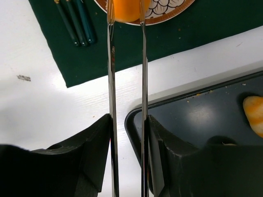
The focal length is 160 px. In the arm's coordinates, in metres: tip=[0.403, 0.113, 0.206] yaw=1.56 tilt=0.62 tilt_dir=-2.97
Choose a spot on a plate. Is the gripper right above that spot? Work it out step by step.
Plate: at (166, 13)
Where the gripper would land: (140, 93)
Error right in the image ≈ 0.036 m
Error up in the image ≈ 0.122 m
Image right, in the arm's axes = (cos(yaw), sin(yaw)) = (cos(1.56), sin(1.56)) = (0.011, 1.000)
Image up, in the arm's axes = (-sin(yaw), cos(yaw)) = (-1.000, 0.011)
Move = error right × image right + error up × image up = 0.036 × (0.011, 1.000) + 0.122 × (-1.000, 0.011) = (-0.122, 0.037) m
Target = tip + move = (0.403, 0.113) + (-0.122, 0.037) = (0.281, 0.150) m
Distance to move = √((-0.122)² + 0.037²) = 0.127 m
Lined up (within 0.02 m)? 0.127 ≥ 0.02, so no
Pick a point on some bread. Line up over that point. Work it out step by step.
Bread: at (125, 10)
Where the gripper would land: (140, 93)
Error right in the image ≈ -0.023 m
Error up in the image ≈ 0.118 m
Image right, in the arm's axes = (cos(yaw), sin(yaw)) = (cos(1.56), sin(1.56)) = (0.011, 1.000)
Image up, in the arm's axes = (-sin(yaw), cos(yaw)) = (-1.000, 0.011)
Move = error right × image right + error up × image up = -0.023 × (0.011, 1.000) + 0.118 × (-1.000, 0.011) = (-0.118, -0.022) m
Target = tip + move = (0.403, 0.113) + (-0.118, -0.022) = (0.285, 0.091) m
Distance to move = √((-0.118)² + (-0.022)²) = 0.120 m
Lined up already (within 0.02 m)? 0.120 ≥ 0.02, so no
